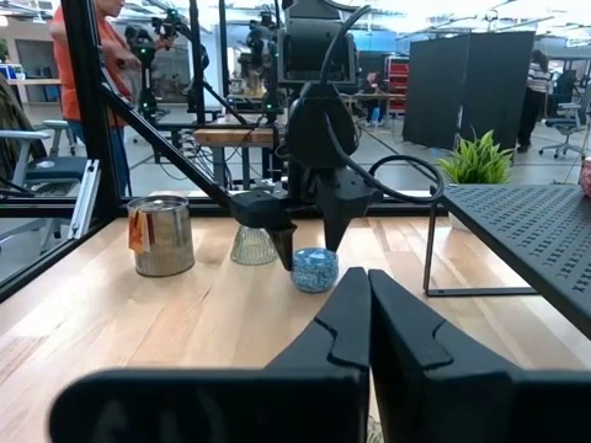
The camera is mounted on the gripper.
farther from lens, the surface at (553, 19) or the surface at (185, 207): the surface at (553, 19)
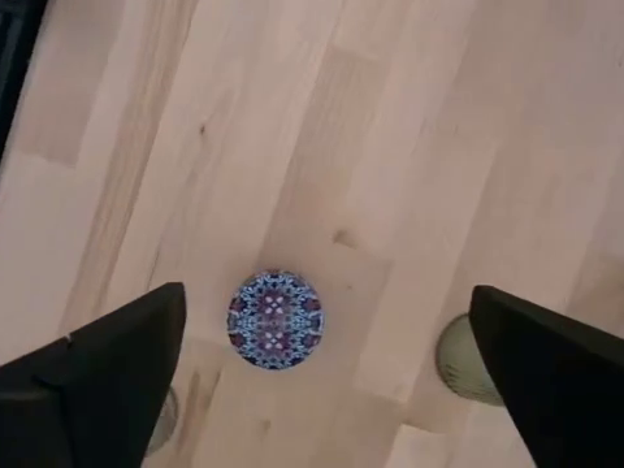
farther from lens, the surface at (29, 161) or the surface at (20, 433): the surface at (29, 161)
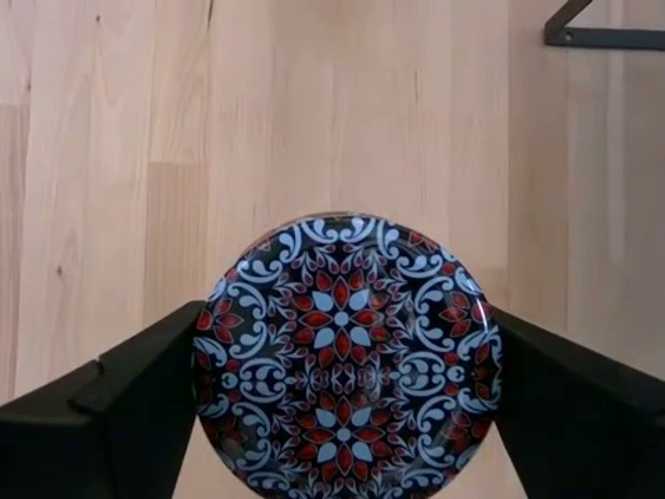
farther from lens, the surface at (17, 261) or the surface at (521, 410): the surface at (17, 261)
